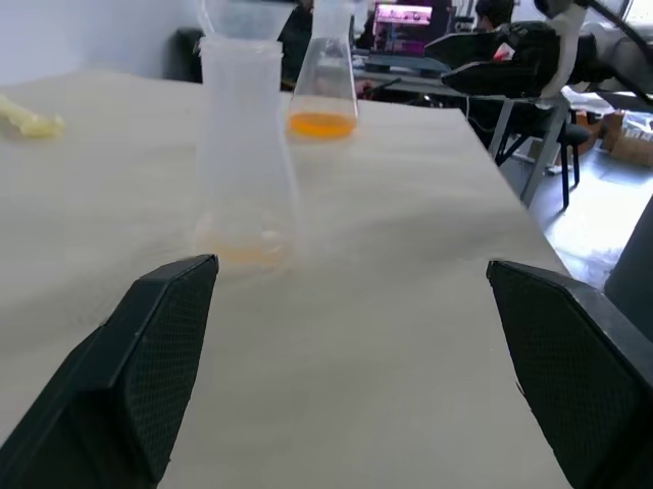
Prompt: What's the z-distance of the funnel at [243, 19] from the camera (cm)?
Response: 20.3 cm

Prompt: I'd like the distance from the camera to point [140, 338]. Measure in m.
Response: 0.062 m

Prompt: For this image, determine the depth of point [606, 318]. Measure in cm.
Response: 6.6 cm

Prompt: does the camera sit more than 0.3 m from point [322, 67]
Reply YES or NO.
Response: YES

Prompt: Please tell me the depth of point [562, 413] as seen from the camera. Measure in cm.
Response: 7.1 cm

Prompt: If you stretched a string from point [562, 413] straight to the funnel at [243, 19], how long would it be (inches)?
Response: 8.4 in

